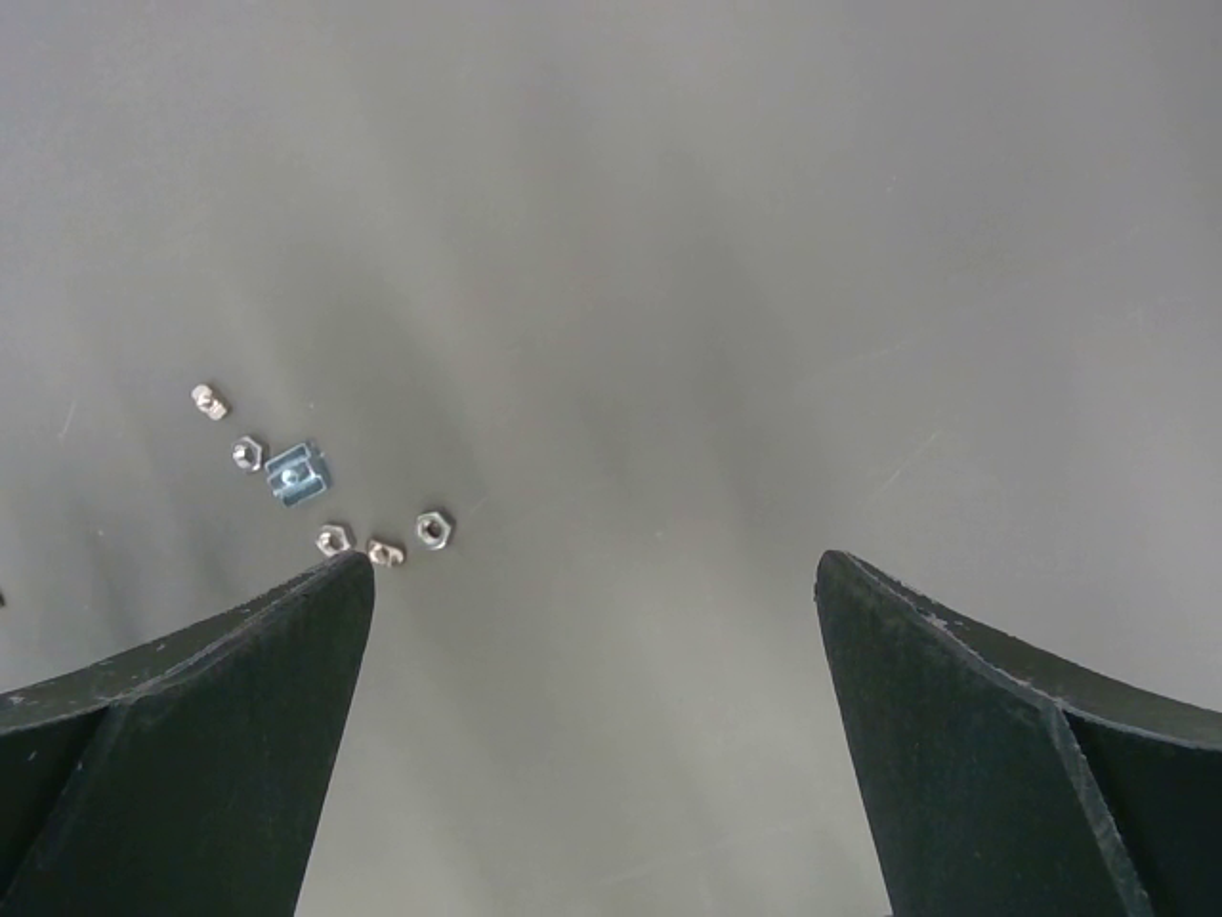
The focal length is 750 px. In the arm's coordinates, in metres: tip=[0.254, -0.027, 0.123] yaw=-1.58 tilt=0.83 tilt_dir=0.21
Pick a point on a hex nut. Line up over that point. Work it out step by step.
Hex nut: at (249, 449)
Spot straight below the gripper: (670, 501)
Gap right in the image ≈ -0.164 m
Gap up in the image ≈ 0.014 m
Image right, in the arm's axes = (cos(yaw), sin(yaw)) = (cos(-1.58), sin(-1.58)) = (-0.009, -1.000)
Image up, in the arm's axes = (-sin(yaw), cos(yaw)) = (1.000, -0.009)
Move = gap right * image right + gap up * image up = -0.164 * (-0.009, -1.000) + 0.014 * (1.000, -0.009) = (0.015, 0.164) m
New position = tip + move = (0.254, -0.027) + (0.015, 0.164) = (0.269, 0.137) m
Distance to move = sqrt(0.015^2 + 0.164^2) = 0.165 m
Lined up to begin with (within 0.02 m)? 0.165 >= 0.02, so no
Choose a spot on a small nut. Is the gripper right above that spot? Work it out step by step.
Small nut: at (434, 526)
Spot straight below the gripper: (670, 501)
Gap right in the image ≈ -0.088 m
Gap up in the image ≈ -0.013 m
Image right, in the arm's axes = (cos(yaw), sin(yaw)) = (cos(-1.58), sin(-1.58)) = (-0.009, -1.000)
Image up, in the arm's axes = (-sin(yaw), cos(yaw)) = (1.000, -0.009)
Move = gap right * image right + gap up * image up = -0.088 * (-0.009, -1.000) + (-0.013) * (1.000, -0.009) = (-0.012, 0.088) m
New position = tip + move = (0.254, -0.027) + (-0.012, 0.088) = (0.242, 0.061) m
Distance to move = sqrt((-0.012)^2 + 0.088^2) = 0.089 m
Lined up (within 0.02 m)? 0.089 >= 0.02, so no
